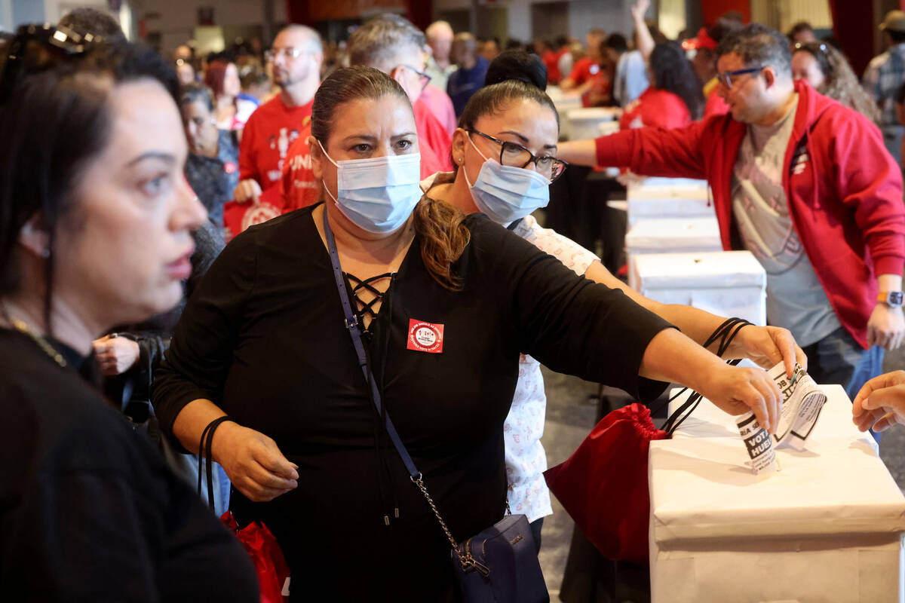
Judging from the image, the red drawstring bag seen at (621, 472) is about 0.44 m long.
The breadth of the blue surgical face mask seen at (377, 190) is about 0.16 m.
The distance between the lens and the white ballot box seen at (705, 282) is 3.14 m.
The length of the white ballot box seen at (705, 282) is about 0.30 m.
